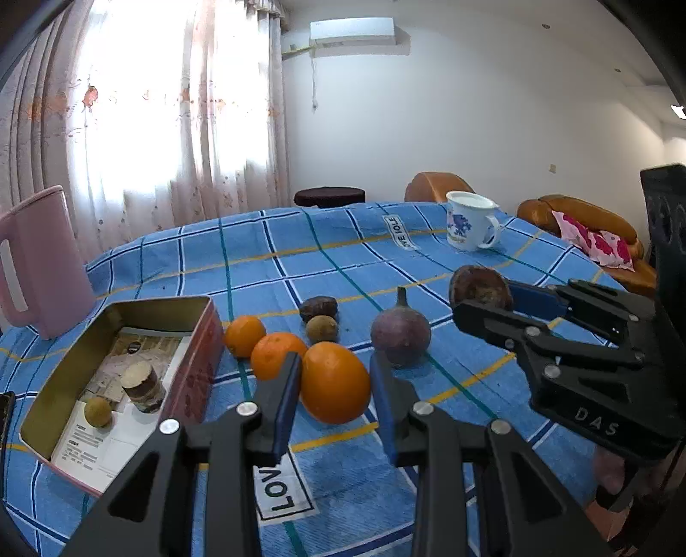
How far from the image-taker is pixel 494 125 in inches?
73.18

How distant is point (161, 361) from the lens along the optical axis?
8.31 inches

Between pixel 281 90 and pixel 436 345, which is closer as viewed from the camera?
pixel 436 345

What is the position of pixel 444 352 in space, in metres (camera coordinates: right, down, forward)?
(0.101, 0.055, 0.223)

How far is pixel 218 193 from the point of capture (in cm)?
147.4

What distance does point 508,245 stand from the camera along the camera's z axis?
426 mm

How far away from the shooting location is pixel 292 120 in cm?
218.7

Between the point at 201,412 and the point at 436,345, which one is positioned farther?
the point at 436,345

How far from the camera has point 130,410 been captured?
155 mm

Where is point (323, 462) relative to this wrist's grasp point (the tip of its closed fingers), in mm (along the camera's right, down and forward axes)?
(-7, 71, 8)

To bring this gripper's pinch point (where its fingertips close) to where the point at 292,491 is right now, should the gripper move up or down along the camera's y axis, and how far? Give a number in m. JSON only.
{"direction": "down", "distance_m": 0.082}

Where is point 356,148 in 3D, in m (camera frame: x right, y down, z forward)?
(0.204, -1.405, 2.258)

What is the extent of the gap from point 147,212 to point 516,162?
3104mm

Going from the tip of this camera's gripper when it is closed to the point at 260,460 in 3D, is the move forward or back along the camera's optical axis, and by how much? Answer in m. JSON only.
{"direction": "back", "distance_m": 0.066}

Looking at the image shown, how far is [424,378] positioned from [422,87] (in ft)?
8.879

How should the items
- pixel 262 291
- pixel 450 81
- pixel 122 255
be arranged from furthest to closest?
pixel 450 81, pixel 122 255, pixel 262 291

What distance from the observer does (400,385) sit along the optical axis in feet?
0.301

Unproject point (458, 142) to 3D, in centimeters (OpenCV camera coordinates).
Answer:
(119.9, -146.4, 203.5)

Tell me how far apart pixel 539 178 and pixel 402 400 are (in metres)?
3.161

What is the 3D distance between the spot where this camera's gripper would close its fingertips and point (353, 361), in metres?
0.017

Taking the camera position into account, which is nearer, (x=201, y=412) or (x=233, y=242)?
(x=201, y=412)

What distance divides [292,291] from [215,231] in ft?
0.678

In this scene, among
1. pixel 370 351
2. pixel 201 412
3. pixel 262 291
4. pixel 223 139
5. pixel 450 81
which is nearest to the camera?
pixel 201 412

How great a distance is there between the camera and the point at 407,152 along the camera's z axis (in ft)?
7.195

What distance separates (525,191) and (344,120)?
202.7 cm

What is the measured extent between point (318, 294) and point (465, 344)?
17.9 centimetres

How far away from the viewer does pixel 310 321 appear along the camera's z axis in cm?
24.0
